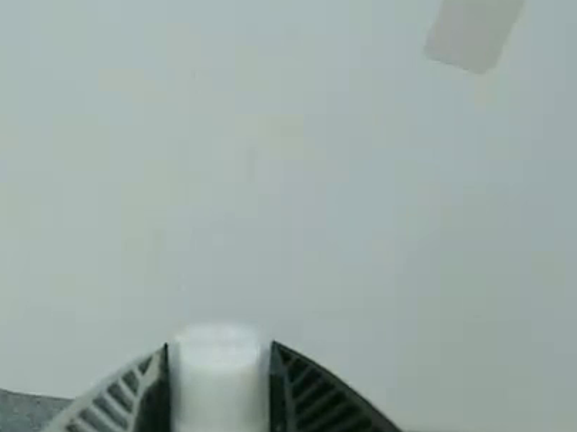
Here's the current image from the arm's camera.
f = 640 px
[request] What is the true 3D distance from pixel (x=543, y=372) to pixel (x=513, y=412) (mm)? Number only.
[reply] 51
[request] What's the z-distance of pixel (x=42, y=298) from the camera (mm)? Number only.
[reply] 514
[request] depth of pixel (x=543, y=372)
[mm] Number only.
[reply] 614
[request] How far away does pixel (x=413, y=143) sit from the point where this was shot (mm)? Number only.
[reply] 507
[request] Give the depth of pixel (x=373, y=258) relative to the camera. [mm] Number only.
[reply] 544
